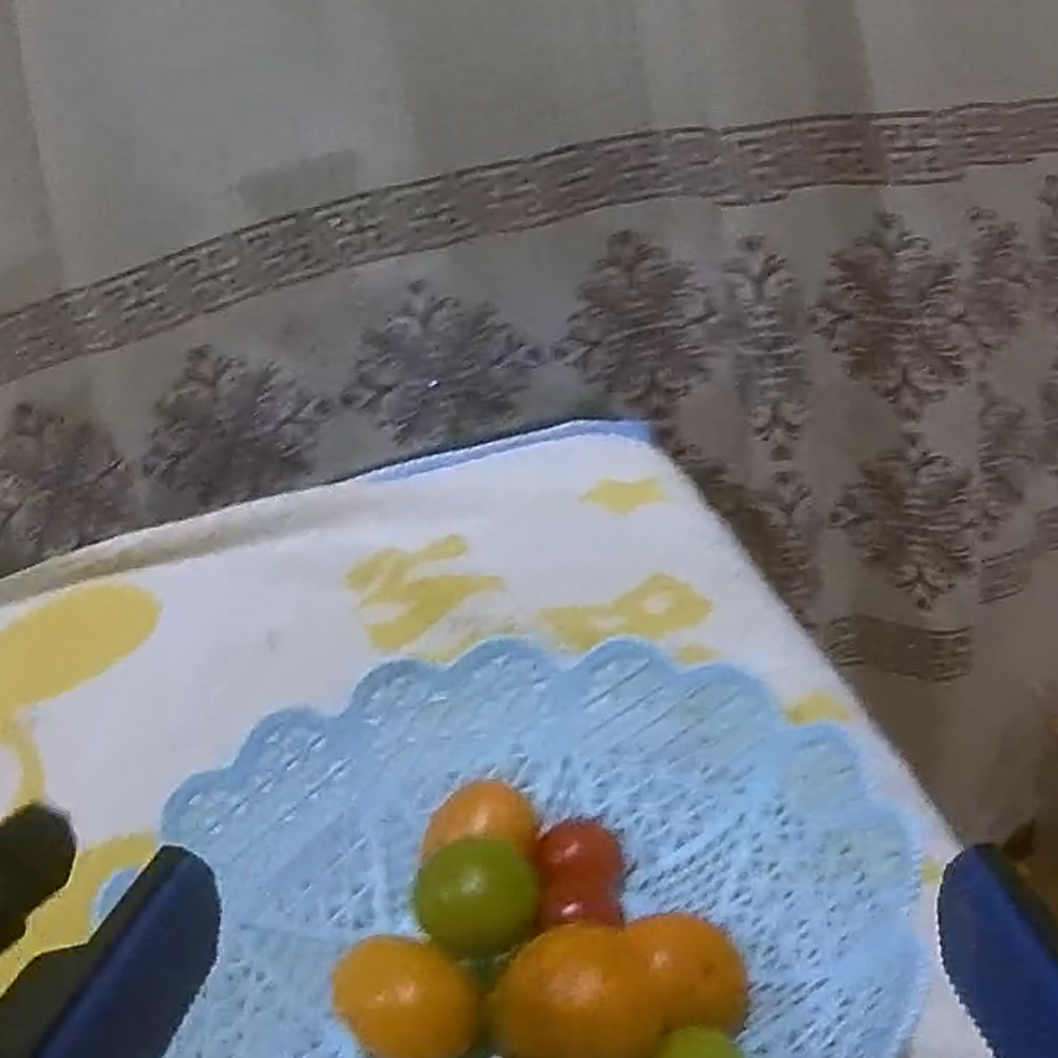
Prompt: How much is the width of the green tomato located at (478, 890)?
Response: Around 3.3cm across.

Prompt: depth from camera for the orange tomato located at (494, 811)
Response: Approximately 26.2cm.

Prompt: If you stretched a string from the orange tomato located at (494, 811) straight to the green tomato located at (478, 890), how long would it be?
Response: Close to 4.0cm.

